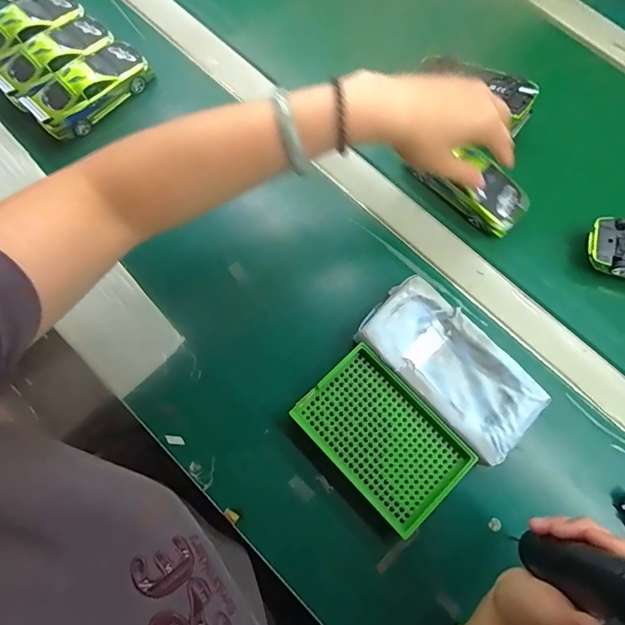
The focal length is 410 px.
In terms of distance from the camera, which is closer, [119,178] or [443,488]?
[119,178]

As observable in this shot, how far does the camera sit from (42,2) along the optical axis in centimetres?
45.4

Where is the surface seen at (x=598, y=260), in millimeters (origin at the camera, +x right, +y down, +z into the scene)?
(272, -50, 390)

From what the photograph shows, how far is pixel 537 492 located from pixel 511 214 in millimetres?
260

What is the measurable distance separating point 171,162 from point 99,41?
0.915 feet

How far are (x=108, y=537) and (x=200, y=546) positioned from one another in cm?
5.8

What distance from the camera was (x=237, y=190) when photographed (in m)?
0.332

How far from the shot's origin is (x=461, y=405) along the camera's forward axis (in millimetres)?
355

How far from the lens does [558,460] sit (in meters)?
0.374

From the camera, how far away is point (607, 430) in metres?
0.373

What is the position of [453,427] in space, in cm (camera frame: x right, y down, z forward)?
(11.8, 9.6, 34.5)

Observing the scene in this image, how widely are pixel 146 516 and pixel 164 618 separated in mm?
54

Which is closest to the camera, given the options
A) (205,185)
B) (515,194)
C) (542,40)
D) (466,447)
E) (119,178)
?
(119,178)

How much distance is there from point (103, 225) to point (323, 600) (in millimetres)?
345

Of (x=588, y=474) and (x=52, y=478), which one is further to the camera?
(x=588, y=474)

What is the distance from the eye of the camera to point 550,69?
2.121ft

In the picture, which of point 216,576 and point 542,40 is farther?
point 542,40

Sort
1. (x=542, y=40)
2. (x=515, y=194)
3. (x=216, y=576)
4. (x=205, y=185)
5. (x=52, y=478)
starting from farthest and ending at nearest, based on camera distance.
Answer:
(x=542, y=40)
(x=515, y=194)
(x=205, y=185)
(x=216, y=576)
(x=52, y=478)

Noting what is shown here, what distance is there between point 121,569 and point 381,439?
0.698 feet

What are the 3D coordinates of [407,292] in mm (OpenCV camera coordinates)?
(86, -18, 370)

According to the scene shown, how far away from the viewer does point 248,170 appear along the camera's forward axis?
1.045 feet

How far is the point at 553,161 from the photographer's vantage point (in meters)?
0.675

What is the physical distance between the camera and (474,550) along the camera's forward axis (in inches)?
13.62
